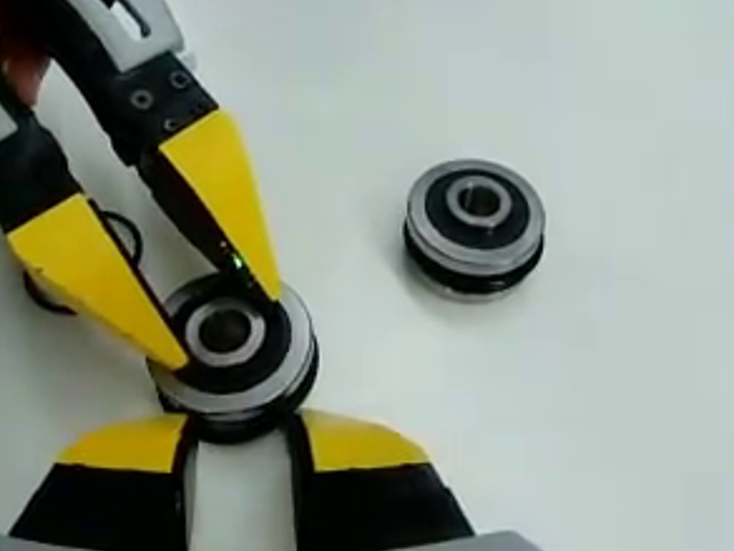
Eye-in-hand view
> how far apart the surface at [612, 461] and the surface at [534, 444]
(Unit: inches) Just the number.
0.9
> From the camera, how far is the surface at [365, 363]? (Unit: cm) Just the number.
14.1
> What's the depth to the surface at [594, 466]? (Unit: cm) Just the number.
12.3
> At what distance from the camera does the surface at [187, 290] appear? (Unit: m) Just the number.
0.130
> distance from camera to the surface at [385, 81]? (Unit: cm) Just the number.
21.9
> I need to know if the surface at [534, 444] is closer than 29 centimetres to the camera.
yes
